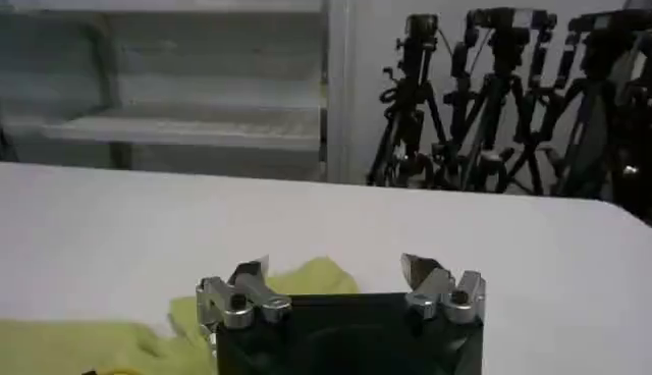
depth reading for the surface at column 302, row 147 ... 37.6 inches
nearer the camera, the surface at column 0, row 166 or the surface at column 519, row 64 ... the surface at column 0, row 166
closest to lens, the surface at column 527, row 222 or the surface at column 194, row 167 ... the surface at column 527, row 222
spatial distance the surface at column 0, row 166 to the surface at column 194, row 167 ... 33.6 inches
camera-to-surface at column 405, row 216 distance ... 17.0 inches
the surface at column 302, row 229 depth from viewpoint ... 15.7 inches
straight-line distance the surface at column 405, row 216 to the surface at column 302, row 229 ... 5.3 inches
